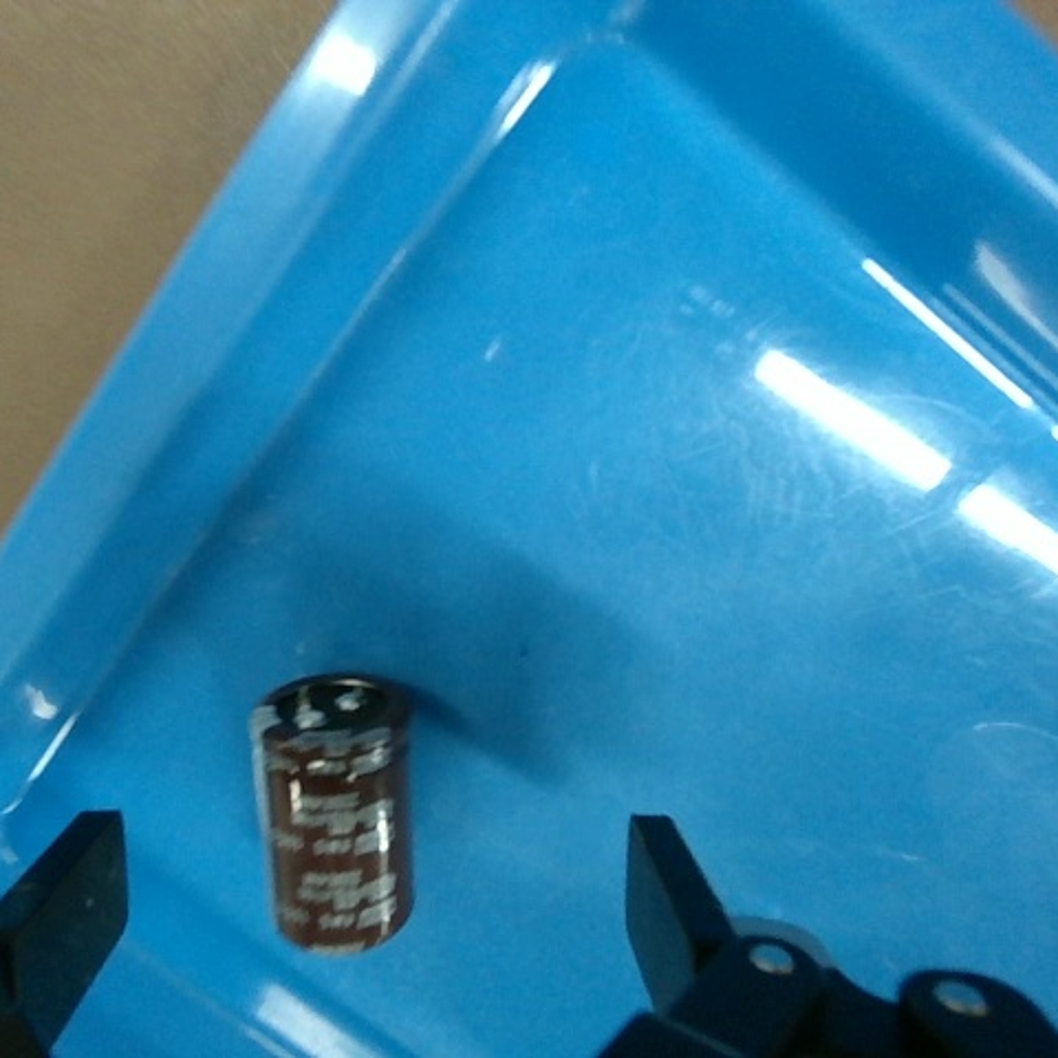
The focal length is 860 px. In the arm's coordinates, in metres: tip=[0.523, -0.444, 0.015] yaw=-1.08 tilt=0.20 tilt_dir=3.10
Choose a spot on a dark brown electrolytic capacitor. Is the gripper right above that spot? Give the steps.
Dark brown electrolytic capacitor: pixel (340, 823)
Where the gripper would land: (376, 861)
Offset right in the image ≈ -0.004 m
Offset up in the image ≈ 0.016 m
Image right, in the arm's axes = (cos(yaw), sin(yaw)) = (cos(-1.08), sin(-1.08)) = (0.471, -0.882)
Image up, in the arm's axes = (-sin(yaw), cos(yaw)) = (0.882, 0.471)
Move = offset right * image right + offset up * image up = -0.004 * (0.471, -0.882) + 0.016 * (0.882, 0.471) = (0.012, 0.011) m
Goal = tip + move = (0.523, -0.444) + (0.012, 0.011) = (0.535, -0.433) m
Distance to move = sqrt(0.012^2 + 0.011^2) = 0.016 m
Lined up (within 0.02 m)? 0.016 < 0.02, so yes
